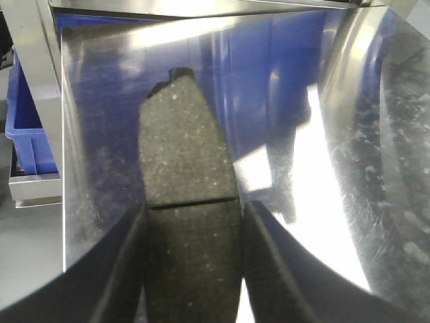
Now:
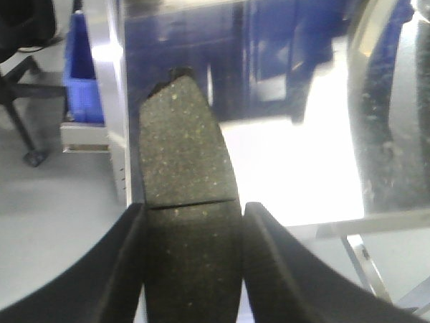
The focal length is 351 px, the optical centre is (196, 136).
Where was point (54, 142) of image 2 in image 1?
[7, 185]
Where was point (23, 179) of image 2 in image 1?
out of view
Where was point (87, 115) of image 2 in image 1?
[39, 167]
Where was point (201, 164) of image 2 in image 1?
moved
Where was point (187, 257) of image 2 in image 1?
moved
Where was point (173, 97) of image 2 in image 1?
moved
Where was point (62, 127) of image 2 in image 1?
[12, 182]
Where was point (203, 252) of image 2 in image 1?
moved
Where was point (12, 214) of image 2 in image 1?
out of view
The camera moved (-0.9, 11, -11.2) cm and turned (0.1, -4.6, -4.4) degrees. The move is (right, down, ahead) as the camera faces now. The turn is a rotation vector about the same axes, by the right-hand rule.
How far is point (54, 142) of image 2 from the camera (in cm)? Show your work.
Match in image 1: (7, 185)
Lens distortion: small
Without the rotation = (7, 185) rotated by (-0.1, 4.6, 4.4) degrees = (39, 171)
Shift in y = 171 − 142 = 29 px
Pixels from centre = 171 − 136 = 35 px
Depth = (focal length × move down − pixels from centre × move ahead) / shift = (351 × 11 − 35 × (-11.2)) / 29 = (3861 − (-392)) / 29 = 4253 / 29 = 146.7 cm
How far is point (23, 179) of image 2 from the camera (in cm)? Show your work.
Match in image 1: out of view, so can't triangulate
Estimated depth ≈ 133.4 cm
